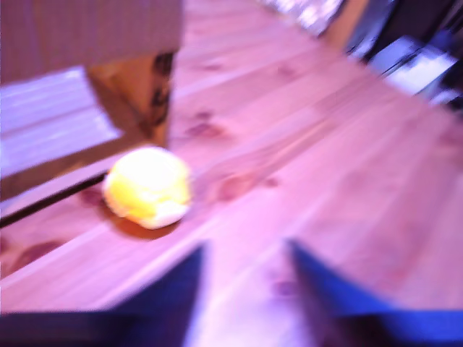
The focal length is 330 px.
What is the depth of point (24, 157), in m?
0.252
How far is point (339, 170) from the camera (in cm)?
33.3
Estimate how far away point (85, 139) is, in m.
0.280
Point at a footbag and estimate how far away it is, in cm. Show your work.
Position in the image: (148, 186)
Edge pixels: (111, 167), (188, 205)
Span in the image = sqrt((188 - 111)^2 + (205 - 167)^2) = 86 px
Physical span ≈ 5.7 cm
Depth = focal length * physical span / span in the image = 330 * 5.7 / 86 = 21.9 cm
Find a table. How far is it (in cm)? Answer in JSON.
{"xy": [326, 159], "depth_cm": 34.0}
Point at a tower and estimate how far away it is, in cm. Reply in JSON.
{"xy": [86, 43], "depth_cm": 18.1}
